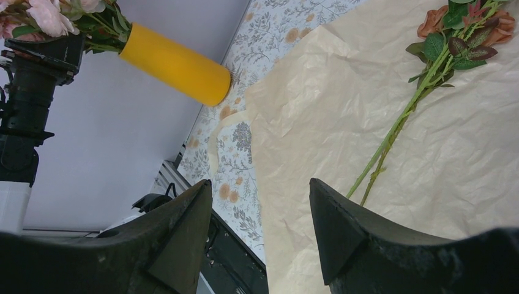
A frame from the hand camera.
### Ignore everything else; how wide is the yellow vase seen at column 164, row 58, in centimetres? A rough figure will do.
approximately 10 centimetres

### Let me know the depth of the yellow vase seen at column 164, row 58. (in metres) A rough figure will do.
approximately 0.62 metres

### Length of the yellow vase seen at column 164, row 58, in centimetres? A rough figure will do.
approximately 26 centimetres

